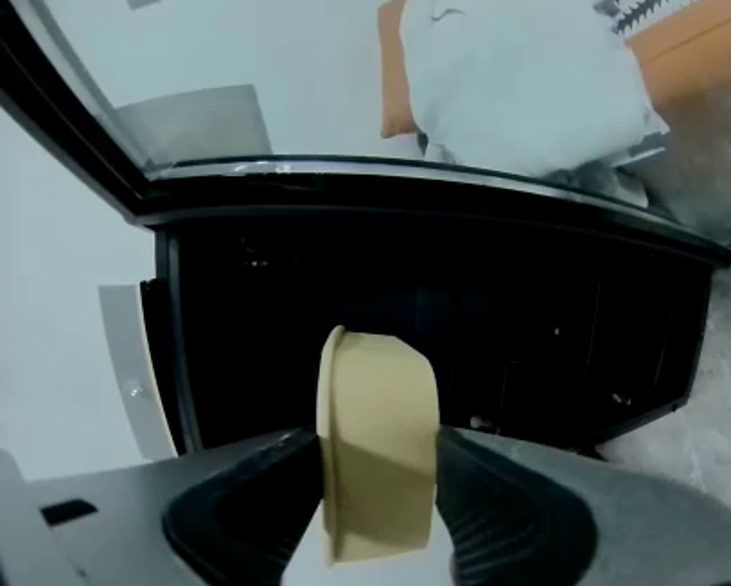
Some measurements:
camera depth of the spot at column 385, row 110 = 50.9 cm
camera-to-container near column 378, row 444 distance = 9.1 cm
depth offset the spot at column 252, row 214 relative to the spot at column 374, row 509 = 13.7 cm
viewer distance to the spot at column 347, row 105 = 51.5 cm
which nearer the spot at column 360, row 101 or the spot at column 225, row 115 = the spot at column 225, row 115
